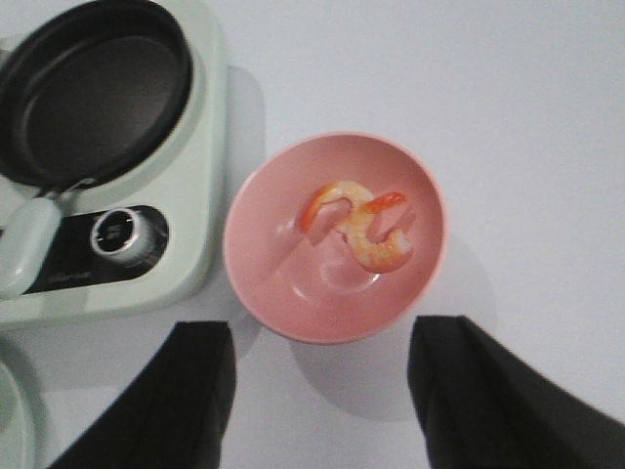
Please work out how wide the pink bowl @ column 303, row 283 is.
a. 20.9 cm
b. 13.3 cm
b

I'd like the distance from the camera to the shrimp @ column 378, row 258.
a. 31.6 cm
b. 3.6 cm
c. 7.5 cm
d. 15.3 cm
a

